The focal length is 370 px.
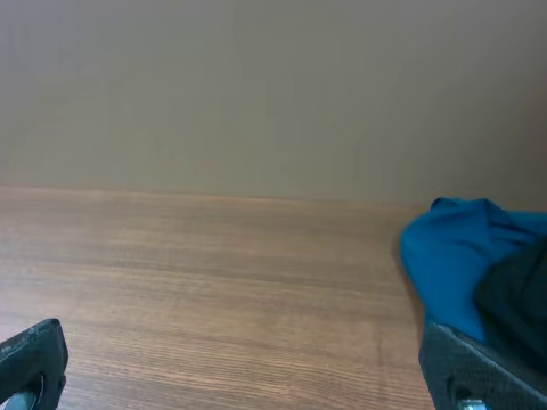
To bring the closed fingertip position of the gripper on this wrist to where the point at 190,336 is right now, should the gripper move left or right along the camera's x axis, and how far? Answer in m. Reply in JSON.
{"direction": "left", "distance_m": 0.073}

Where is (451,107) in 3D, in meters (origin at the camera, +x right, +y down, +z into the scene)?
(0.258, -0.141, 0.549)

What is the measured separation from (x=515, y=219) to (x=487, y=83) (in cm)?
19.3

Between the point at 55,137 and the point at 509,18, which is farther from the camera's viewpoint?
the point at 55,137

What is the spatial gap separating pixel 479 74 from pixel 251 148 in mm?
344

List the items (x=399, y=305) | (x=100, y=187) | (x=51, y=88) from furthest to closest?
1. (x=100, y=187)
2. (x=51, y=88)
3. (x=399, y=305)

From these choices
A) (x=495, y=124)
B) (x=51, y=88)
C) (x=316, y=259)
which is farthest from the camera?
(x=51, y=88)

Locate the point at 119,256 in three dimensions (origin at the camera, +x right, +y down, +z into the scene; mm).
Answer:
(-201, 68, 469)

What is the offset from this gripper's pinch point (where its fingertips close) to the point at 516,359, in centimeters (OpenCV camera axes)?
(19.4, 8.5, 20.0)

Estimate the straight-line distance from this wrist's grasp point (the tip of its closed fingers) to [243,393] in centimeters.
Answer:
23.2

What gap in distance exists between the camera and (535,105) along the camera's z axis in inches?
21.12

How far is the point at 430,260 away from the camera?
1.439 feet

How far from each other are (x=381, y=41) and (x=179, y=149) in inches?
13.86

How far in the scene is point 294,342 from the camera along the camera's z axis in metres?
0.346

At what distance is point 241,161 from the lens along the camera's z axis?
2.033 feet

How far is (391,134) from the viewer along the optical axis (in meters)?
0.575

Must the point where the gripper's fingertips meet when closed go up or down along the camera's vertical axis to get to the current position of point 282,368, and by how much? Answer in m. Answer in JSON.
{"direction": "down", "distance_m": 0.106}

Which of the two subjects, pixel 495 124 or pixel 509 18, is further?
pixel 495 124

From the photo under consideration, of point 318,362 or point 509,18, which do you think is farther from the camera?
point 509,18

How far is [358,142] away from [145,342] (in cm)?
41.9

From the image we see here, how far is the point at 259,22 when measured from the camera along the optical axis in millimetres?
521

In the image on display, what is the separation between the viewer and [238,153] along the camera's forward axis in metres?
0.613

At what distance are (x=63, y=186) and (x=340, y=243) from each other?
52.5 centimetres

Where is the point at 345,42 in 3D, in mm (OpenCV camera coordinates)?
(101, -228, 523)

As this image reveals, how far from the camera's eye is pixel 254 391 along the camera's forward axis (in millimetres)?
297

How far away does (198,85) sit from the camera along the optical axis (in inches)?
22.46

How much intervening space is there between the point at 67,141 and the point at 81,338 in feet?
1.385
